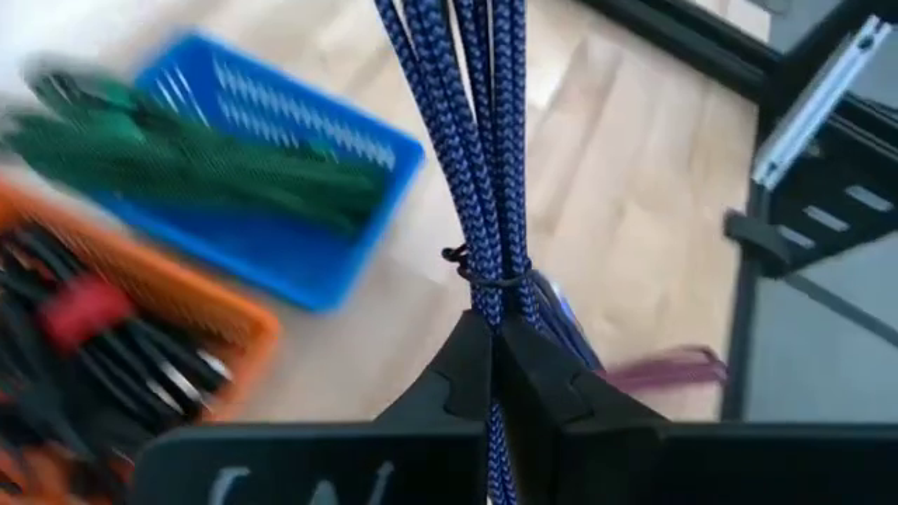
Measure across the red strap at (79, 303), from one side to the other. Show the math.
True size ≈ 2.5 cm
Edge pixels: (67, 284), (98, 333)
Size in pixels = √((98 − 67)² + (333 − 284)²) = 58 px
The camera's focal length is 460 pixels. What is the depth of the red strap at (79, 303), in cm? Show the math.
Distance = focal length × true size ÷ size in pixels = 460 × 2.5 ÷ 58 = 19.8 cm
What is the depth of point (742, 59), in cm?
47.0
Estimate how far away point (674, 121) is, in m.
0.425
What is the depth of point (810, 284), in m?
1.556
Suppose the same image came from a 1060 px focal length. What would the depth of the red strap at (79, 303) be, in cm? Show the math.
Distance = focal length × true size ÷ size in pixels = 1060 × 2.5 ÷ 58 = 45.7 cm
